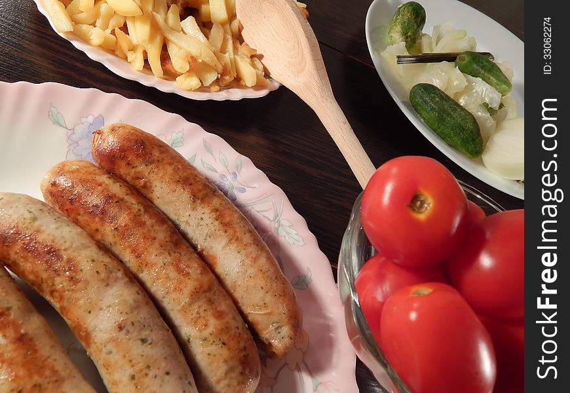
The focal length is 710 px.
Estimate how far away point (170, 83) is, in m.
0.485
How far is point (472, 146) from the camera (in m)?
0.520
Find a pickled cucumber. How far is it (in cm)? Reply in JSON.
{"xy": [447, 118], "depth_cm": 52.3}
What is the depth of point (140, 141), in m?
0.411
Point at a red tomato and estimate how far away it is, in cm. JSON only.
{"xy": [493, 265], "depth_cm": 35.1}
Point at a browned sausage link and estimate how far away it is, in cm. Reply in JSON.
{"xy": [206, 230], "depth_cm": 40.0}
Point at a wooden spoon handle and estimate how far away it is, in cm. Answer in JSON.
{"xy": [344, 139], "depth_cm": 46.0}
